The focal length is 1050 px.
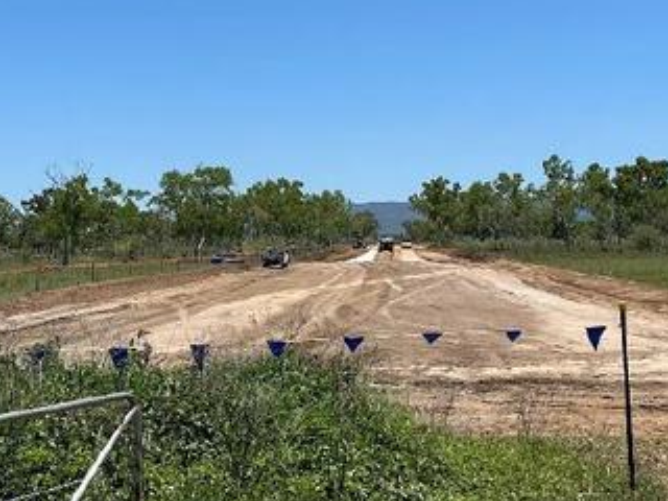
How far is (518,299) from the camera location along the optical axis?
112 feet

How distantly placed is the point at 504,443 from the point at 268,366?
2990 millimetres

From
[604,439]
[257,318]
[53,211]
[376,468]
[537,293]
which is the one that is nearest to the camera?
[376,468]

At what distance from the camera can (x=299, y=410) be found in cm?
1040

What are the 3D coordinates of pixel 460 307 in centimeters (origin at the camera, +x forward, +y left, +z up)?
(3201, -384, -174)

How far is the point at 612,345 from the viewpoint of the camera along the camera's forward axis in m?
23.5

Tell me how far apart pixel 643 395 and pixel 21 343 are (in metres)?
13.6

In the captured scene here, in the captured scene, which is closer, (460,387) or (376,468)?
(376,468)

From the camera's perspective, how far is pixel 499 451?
11.7 meters

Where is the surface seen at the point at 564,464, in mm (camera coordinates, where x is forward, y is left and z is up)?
(11210, -2434, -2254)

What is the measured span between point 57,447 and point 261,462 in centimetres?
173

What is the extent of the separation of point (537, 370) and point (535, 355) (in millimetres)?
2018

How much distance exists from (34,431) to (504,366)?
13.1m

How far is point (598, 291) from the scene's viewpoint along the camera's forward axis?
40764mm

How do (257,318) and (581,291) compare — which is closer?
(257,318)

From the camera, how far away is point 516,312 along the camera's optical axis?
1200 inches

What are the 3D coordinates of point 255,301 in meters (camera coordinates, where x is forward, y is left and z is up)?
(34.39, 2.56, -1.67)

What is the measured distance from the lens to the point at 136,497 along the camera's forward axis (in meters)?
5.81

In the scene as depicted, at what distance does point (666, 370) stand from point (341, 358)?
9.62m

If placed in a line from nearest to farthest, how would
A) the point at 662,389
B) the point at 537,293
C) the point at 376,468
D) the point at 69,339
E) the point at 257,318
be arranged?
1. the point at 376,468
2. the point at 662,389
3. the point at 69,339
4. the point at 257,318
5. the point at 537,293

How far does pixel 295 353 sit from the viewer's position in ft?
42.6

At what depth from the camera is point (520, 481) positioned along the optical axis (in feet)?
34.2
